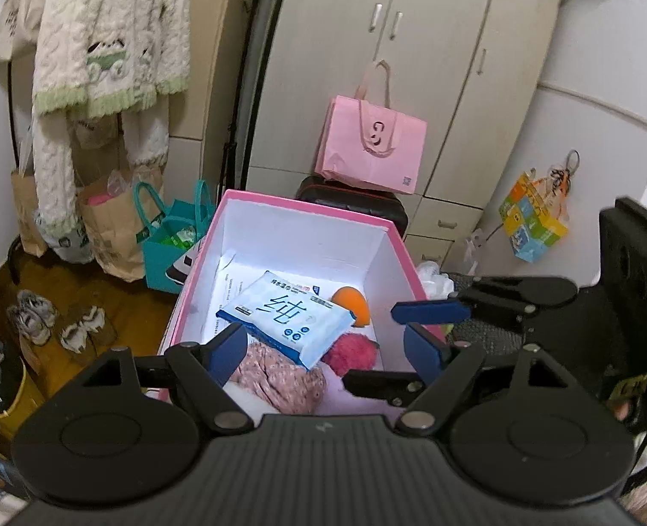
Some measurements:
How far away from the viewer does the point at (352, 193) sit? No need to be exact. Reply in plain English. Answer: The point at (352, 193) sits about 99 cm away.
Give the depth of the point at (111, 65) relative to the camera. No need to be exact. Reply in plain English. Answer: 52 cm from the camera.
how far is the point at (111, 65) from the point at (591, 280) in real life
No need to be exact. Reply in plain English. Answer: It comes to 143 cm.
